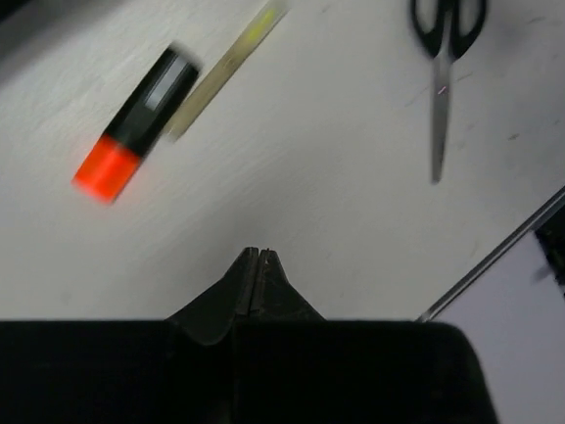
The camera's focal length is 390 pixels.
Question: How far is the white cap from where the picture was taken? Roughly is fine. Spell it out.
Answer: can't see any white cap

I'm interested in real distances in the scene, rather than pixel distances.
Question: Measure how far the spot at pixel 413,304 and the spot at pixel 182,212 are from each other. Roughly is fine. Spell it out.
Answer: two hundred eight millimetres

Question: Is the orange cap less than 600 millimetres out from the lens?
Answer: yes

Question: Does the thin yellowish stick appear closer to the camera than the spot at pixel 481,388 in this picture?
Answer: no

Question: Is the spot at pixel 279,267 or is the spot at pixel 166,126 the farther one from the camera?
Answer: the spot at pixel 166,126

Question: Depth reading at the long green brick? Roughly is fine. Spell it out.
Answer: not in frame

